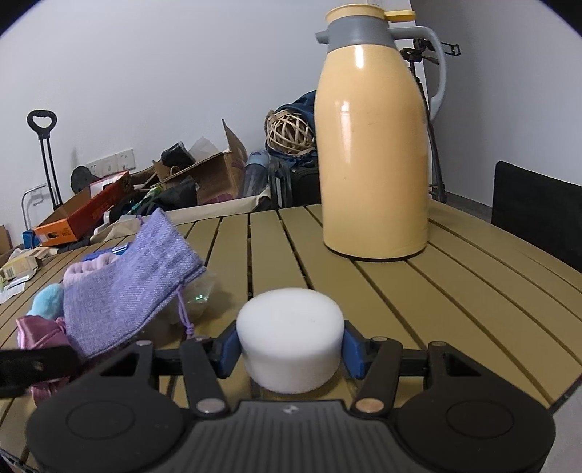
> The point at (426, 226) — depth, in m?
0.312 meters.
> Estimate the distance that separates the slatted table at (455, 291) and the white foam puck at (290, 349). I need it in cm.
19.8 centimeters.
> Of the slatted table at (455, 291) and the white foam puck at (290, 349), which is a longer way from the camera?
The slatted table.
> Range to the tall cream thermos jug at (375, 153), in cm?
25.8 centimeters.
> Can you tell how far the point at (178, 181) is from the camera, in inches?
26.9 inches.
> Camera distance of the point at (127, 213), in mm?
638 millimeters.
